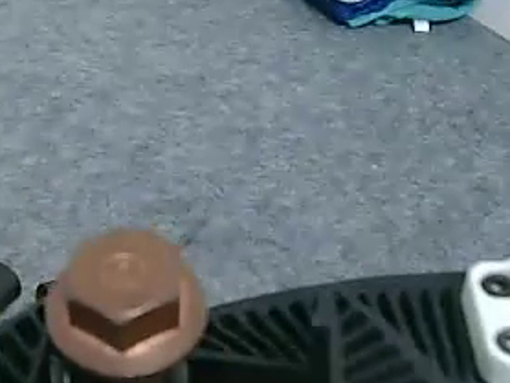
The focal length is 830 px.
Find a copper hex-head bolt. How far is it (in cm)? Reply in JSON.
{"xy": [123, 308], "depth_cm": 10.5}
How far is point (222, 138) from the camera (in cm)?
48.4
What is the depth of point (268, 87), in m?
0.55
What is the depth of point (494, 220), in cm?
48.2
